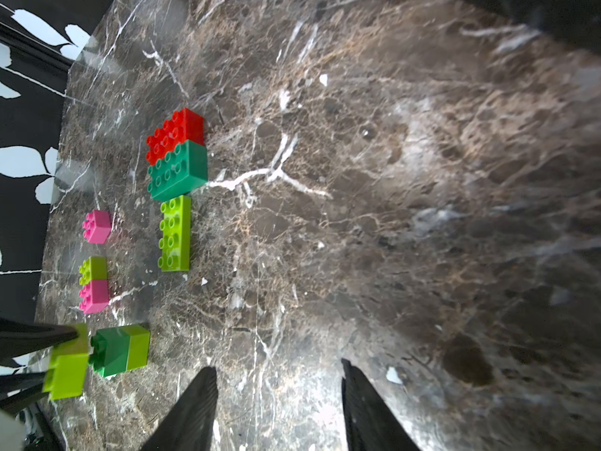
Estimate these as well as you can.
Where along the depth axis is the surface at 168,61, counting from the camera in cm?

28.8 cm

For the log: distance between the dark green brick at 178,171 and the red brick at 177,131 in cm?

3.6 cm

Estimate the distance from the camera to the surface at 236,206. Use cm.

19.3 cm

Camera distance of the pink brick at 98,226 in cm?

31.7 cm

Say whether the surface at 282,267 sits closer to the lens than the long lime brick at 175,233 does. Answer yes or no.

Yes

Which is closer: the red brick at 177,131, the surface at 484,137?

The surface at 484,137

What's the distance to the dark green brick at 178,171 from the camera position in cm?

20.3 cm

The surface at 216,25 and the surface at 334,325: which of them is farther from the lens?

The surface at 216,25

